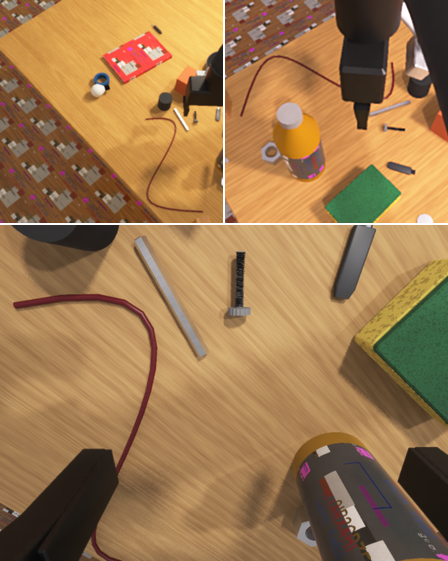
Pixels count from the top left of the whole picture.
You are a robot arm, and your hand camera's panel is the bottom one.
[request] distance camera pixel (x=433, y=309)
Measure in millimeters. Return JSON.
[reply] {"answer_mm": 140}
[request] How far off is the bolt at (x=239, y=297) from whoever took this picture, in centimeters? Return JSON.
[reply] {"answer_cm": 16.1}
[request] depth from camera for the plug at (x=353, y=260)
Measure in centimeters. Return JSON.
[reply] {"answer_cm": 15.6}
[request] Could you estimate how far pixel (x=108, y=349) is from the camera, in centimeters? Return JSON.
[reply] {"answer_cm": 18.5}
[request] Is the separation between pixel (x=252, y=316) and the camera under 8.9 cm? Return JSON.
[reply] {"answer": false}
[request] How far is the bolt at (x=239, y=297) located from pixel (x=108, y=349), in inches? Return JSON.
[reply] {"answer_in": 3.9}
